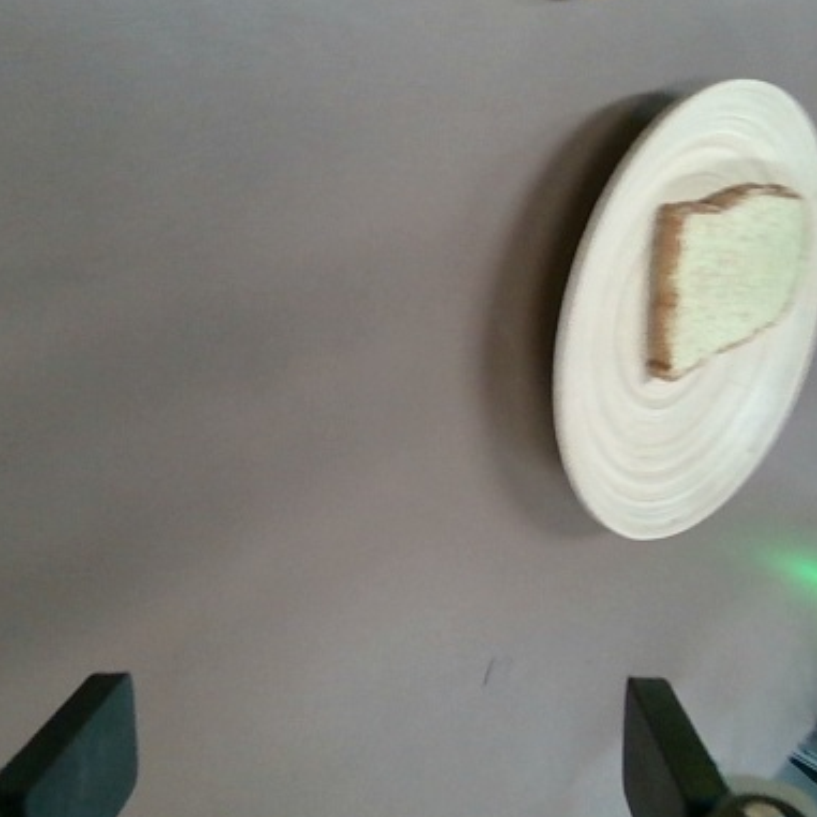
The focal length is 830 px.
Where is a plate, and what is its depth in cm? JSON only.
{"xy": [661, 447], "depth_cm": 57.9}
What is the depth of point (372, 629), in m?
0.472
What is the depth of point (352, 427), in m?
0.422
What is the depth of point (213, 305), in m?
0.353
